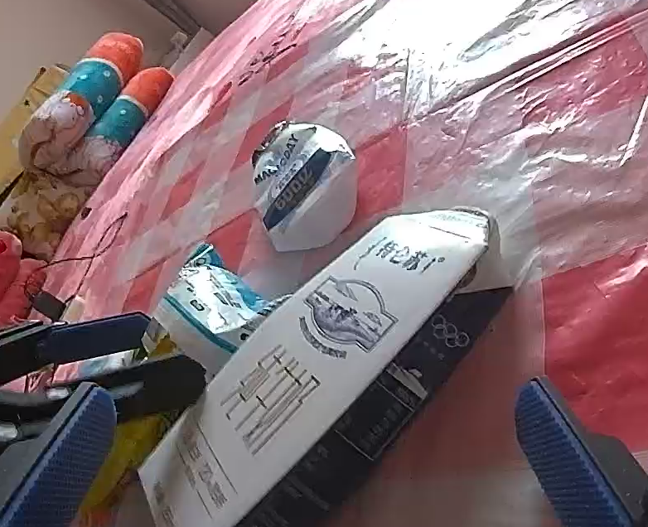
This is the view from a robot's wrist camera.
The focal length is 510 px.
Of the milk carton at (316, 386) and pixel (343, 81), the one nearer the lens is the milk carton at (316, 386).
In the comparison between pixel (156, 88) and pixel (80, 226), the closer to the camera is pixel (80, 226).
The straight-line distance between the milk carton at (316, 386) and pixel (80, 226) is 1715 mm.
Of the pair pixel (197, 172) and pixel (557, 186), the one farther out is pixel (197, 172).
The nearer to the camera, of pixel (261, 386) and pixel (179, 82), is pixel (261, 386).
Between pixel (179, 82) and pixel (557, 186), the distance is 2176 mm.
